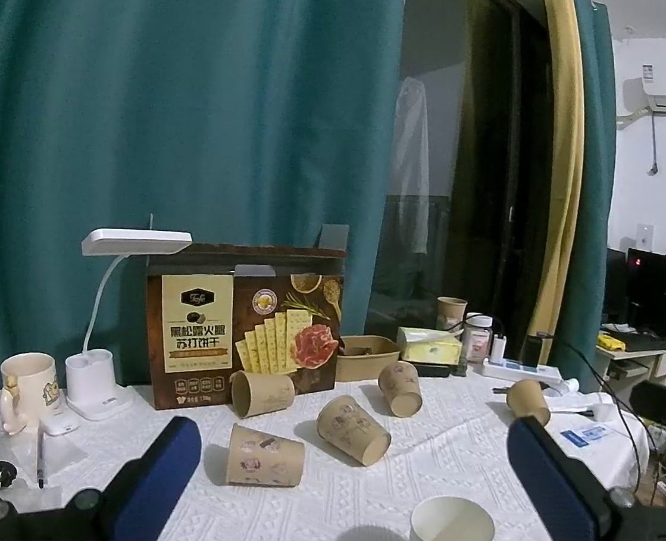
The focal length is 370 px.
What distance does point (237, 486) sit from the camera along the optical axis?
14.18 inches

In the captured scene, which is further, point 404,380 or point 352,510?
point 404,380

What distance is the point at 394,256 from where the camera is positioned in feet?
5.370

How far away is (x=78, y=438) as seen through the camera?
1.236 feet

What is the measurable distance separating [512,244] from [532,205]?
0.567 feet

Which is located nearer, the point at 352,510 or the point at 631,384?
the point at 352,510

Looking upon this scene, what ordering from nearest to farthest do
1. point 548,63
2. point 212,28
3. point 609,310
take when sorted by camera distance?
1. point 212,28
2. point 548,63
3. point 609,310

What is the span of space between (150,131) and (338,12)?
439 mm

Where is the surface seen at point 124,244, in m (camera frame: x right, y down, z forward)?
(-0.239, -0.036, 0.373)

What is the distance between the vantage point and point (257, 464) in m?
0.347

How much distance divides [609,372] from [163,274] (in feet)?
4.868

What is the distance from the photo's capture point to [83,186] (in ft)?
1.590

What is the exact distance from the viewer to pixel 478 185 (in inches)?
54.20

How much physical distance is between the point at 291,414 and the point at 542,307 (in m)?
0.944

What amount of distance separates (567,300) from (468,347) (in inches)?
22.89

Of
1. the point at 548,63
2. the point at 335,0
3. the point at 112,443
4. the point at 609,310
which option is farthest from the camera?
the point at 609,310

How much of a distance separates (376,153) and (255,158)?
0.231m

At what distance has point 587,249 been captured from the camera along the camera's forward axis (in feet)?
3.434

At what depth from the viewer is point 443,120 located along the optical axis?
59.35 inches

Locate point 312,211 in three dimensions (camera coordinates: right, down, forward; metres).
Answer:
(-0.041, -0.116, 0.712)

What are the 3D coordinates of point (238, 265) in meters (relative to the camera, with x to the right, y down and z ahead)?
(-0.142, -0.009, 0.544)

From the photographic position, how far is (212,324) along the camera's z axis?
21.03 inches

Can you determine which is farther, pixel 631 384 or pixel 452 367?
pixel 631 384
